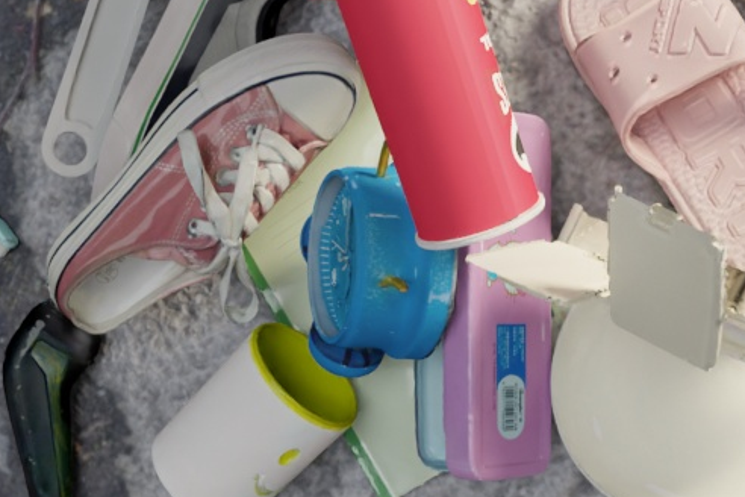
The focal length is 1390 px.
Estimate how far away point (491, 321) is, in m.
0.779
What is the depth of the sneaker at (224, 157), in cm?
83.9
